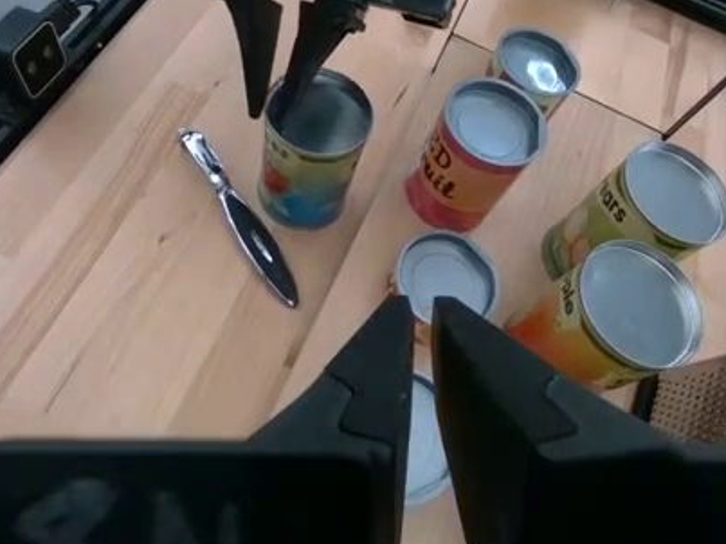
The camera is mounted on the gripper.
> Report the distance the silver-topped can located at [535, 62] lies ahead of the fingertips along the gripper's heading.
34.1 centimeters from the fingertips.
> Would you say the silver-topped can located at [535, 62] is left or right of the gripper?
Pretty sure it's right.
